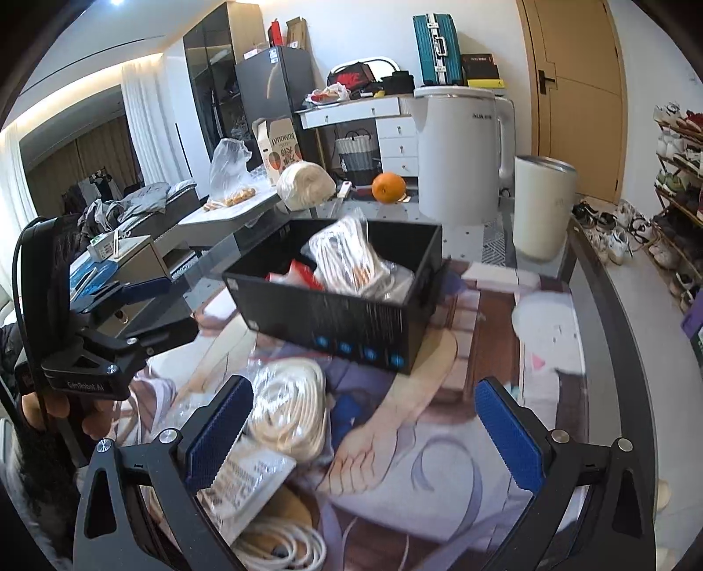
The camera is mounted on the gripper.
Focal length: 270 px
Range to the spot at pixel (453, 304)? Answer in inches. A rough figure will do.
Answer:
approx. 10 inches
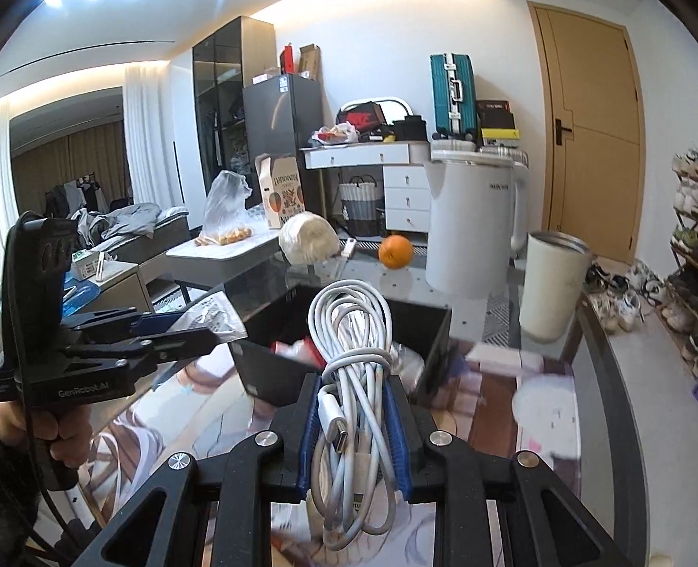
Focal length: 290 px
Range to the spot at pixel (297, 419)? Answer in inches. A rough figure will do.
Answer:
approx. 3 inches
